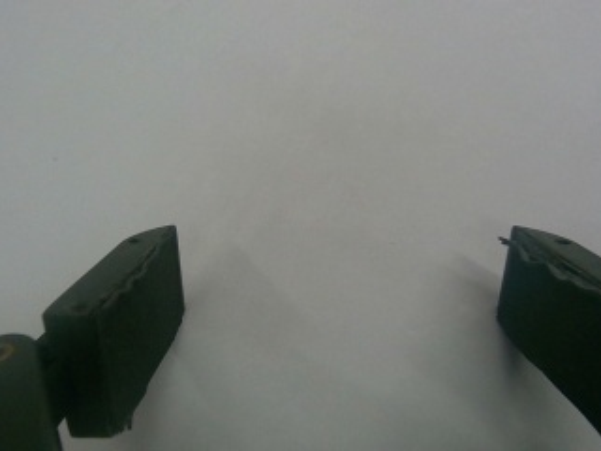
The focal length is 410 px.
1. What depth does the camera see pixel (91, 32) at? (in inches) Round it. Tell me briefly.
Pixel (91, 32) appears at a camera distance of 6 inches.
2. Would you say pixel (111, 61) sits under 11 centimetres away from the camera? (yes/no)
No.
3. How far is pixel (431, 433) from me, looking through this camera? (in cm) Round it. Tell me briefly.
The estimated depth of pixel (431, 433) from the camera is 9 centimetres.
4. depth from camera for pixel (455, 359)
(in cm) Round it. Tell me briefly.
Measured from the camera, pixel (455, 359) is 10 centimetres away.
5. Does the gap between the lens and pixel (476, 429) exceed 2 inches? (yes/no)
Yes.
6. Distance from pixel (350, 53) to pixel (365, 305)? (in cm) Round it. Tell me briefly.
Measured point to point, pixel (365, 305) and pixel (350, 53) are 9 centimetres apart.
